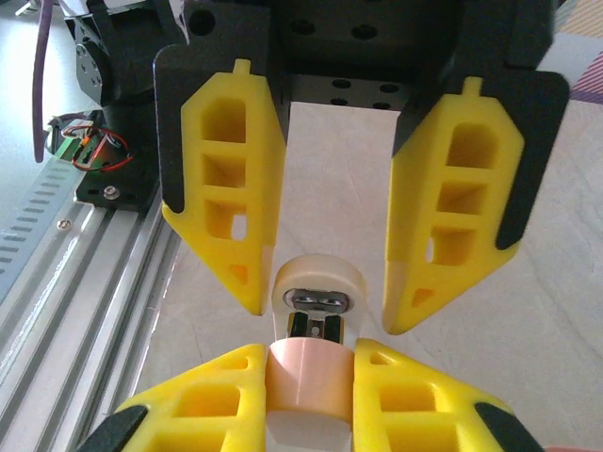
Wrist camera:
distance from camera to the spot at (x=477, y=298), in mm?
roughly 343 millimeters
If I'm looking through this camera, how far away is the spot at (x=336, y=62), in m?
roughly 0.113 meters
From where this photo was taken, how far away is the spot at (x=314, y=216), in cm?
roughly 38.2 centimeters
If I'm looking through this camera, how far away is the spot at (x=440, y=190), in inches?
roughly 3.5 inches
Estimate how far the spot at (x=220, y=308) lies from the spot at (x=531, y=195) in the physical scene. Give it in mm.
roughly 261 millimeters
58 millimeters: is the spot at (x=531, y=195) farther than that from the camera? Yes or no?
yes
